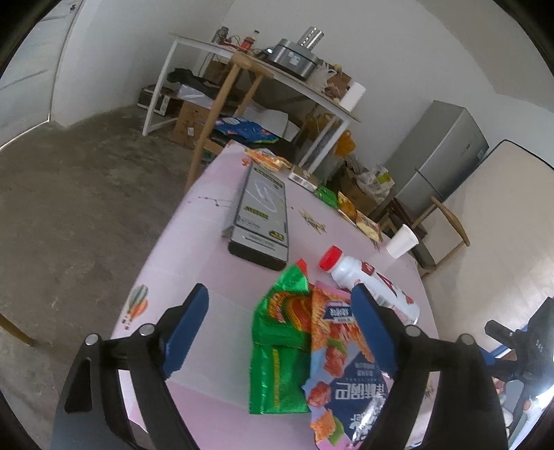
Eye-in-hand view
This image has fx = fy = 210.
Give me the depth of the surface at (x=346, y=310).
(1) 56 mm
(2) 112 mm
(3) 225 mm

(3) 225 mm

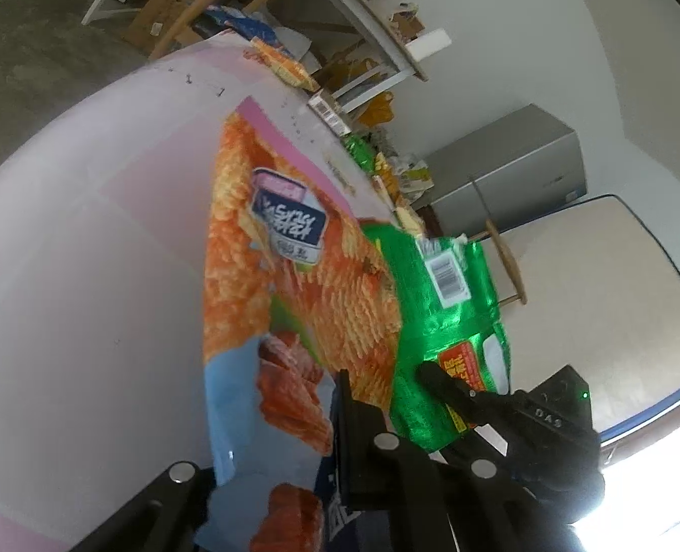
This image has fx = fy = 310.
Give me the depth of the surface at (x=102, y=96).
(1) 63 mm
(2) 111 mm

(2) 111 mm

